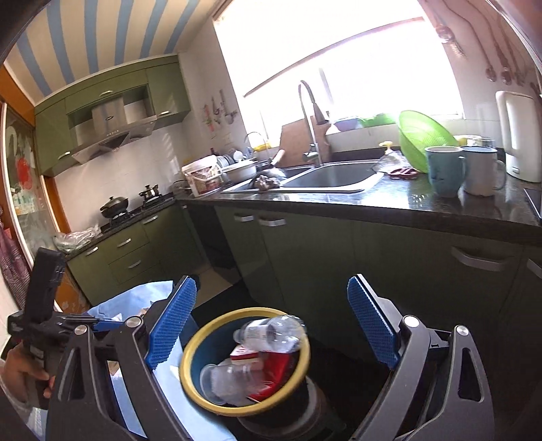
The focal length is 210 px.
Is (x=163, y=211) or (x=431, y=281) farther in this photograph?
(x=163, y=211)

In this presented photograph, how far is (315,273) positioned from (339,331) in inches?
11.07

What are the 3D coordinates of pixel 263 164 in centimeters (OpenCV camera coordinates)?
(-3.4, -38.2, 130.7)

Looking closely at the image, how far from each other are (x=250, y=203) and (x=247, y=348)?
0.52 m

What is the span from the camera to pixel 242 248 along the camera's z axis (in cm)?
102.5

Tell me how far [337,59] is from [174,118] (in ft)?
5.95

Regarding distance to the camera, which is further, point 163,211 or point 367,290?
point 163,211

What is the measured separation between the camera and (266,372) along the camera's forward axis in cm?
28.5

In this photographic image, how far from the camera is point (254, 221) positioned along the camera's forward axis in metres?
0.80

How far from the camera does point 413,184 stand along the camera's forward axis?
41.8 cm

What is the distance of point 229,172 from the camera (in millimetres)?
1280

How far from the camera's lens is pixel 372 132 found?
2.578ft

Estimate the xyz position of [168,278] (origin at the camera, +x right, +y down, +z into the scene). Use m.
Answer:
(-0.963, 0.521, 1.793)

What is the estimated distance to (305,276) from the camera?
27.36 inches

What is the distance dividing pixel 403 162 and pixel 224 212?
806 mm

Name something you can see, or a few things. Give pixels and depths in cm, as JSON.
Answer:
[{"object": "green colander", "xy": [423, 139], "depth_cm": 40.3}, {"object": "red-and-white carton", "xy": [246, 356], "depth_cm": 30.3}, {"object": "black countertop", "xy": [390, 200], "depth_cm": 37.4}, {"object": "sink", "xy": [332, 176], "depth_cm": 89.3}, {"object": "bin", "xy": [190, 349], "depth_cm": 32.3}]

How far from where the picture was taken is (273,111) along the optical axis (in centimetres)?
134.0

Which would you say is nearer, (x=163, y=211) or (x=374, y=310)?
(x=374, y=310)
